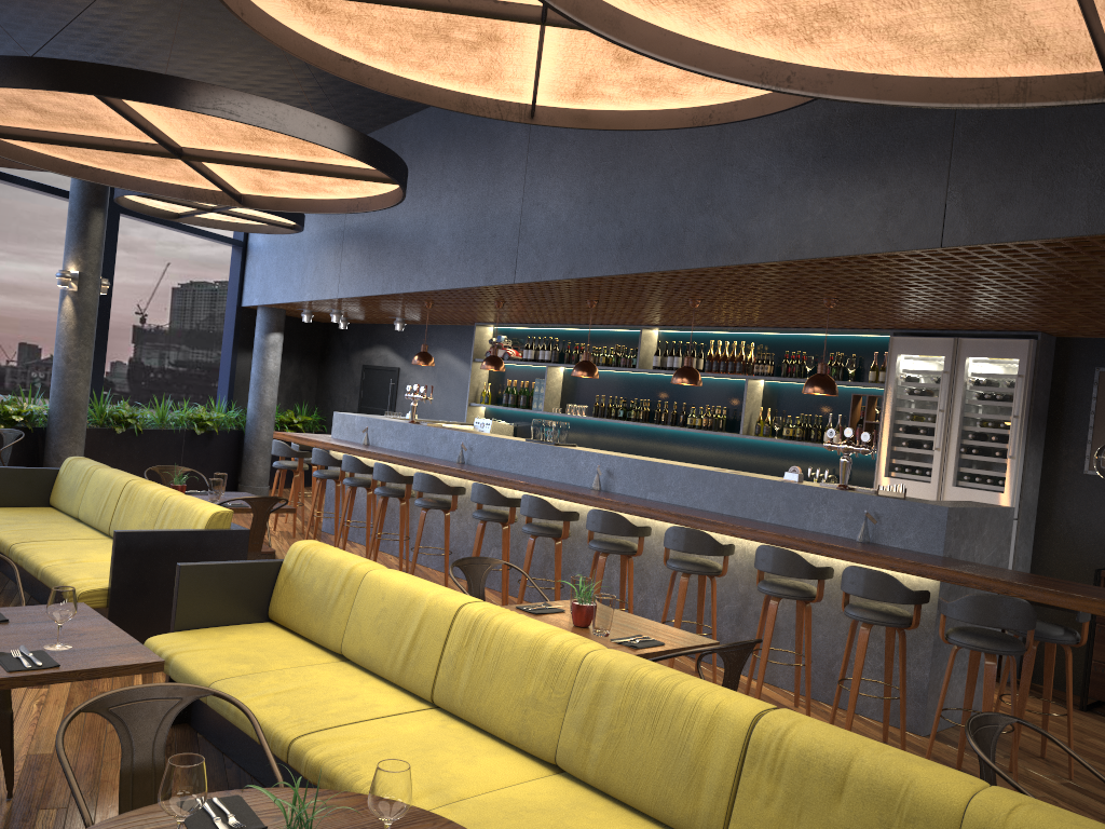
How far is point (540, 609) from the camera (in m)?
4.705
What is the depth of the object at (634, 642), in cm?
422.4
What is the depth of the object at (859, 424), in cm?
846.4
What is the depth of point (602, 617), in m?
4.254
